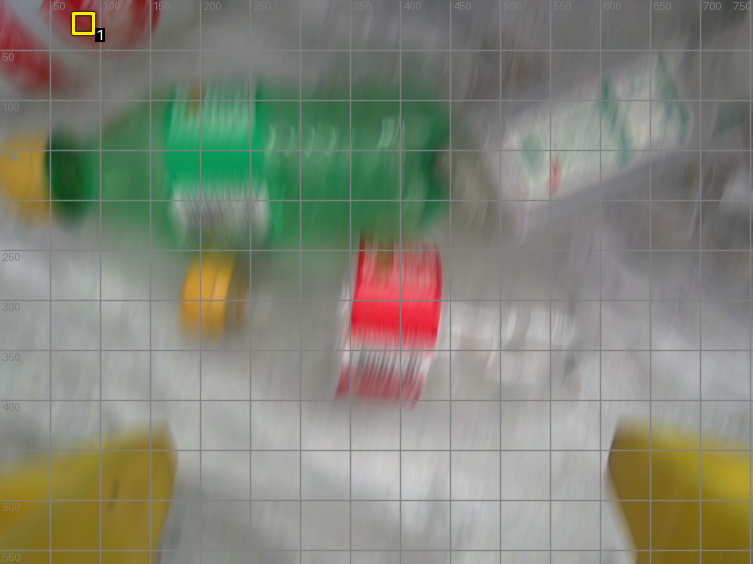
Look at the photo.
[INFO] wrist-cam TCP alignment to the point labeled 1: Left 11.1 centimetres, then up 8.5 centimetres
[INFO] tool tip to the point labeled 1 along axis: 11.9 centimetres
